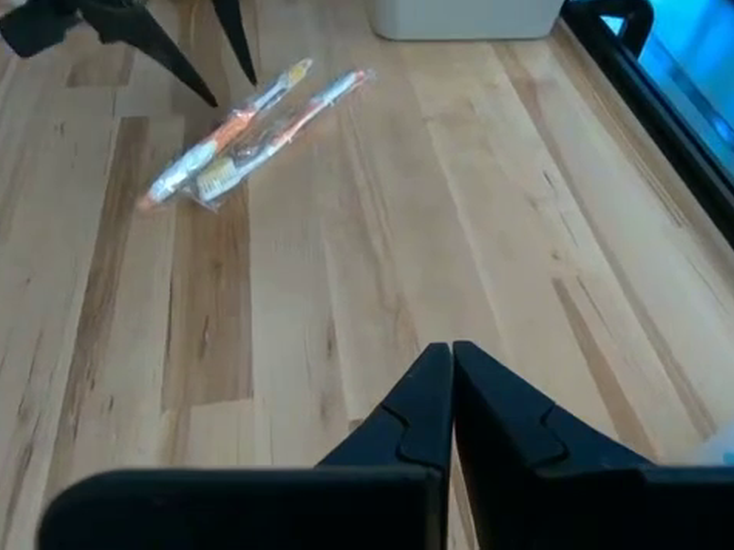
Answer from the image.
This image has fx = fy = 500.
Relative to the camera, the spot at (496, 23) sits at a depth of 451 mm.
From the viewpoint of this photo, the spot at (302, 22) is 468 mm away.
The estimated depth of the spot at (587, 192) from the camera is 349 mm.
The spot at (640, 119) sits 400 mm from the camera.
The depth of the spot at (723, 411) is 252 mm.
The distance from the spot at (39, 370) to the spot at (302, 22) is 365 mm.
